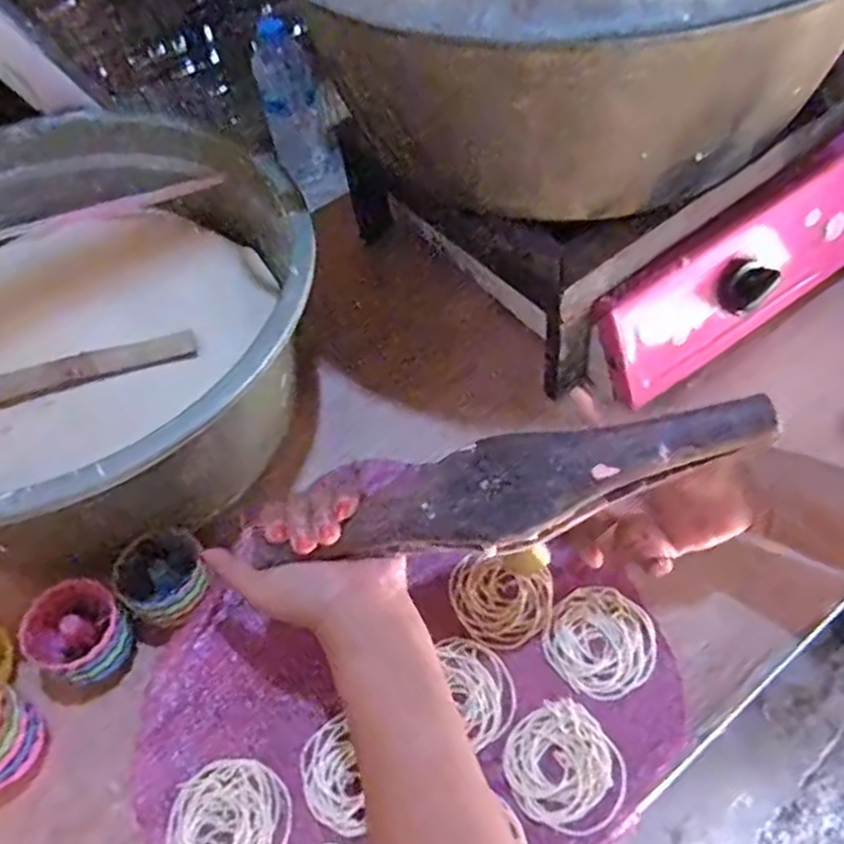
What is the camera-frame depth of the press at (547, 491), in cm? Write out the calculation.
Edge pixels: (257, 568), (769, 397)
True size across the view ≈ 32.1 cm
Apparent size = √((769 - 257)² + (568 - 397)²) = 540 px
Focal length ≈ 710 px
Distance from the camera = focal length · true size / apparent size = 710 · 32.1 / 540 = 42.2 cm
